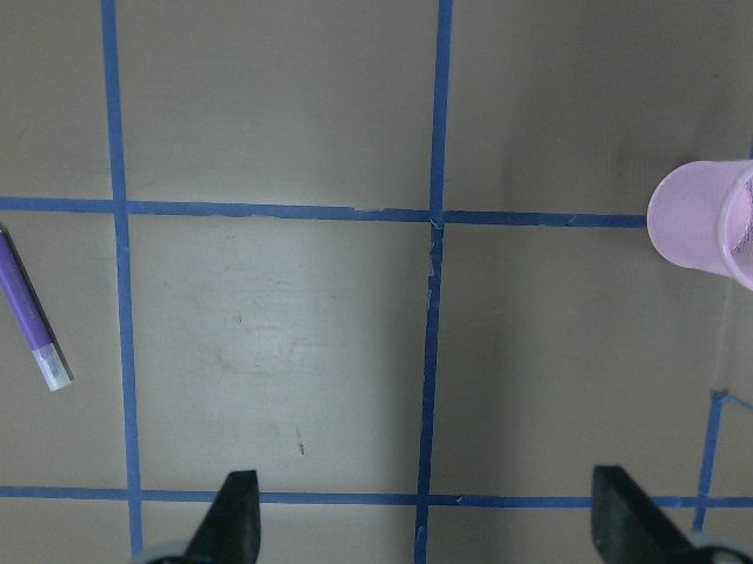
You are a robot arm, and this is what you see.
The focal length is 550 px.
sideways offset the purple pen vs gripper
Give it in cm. left 28.4
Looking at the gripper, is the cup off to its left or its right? right
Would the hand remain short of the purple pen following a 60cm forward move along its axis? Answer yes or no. No.
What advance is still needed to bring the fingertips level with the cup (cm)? 19.9
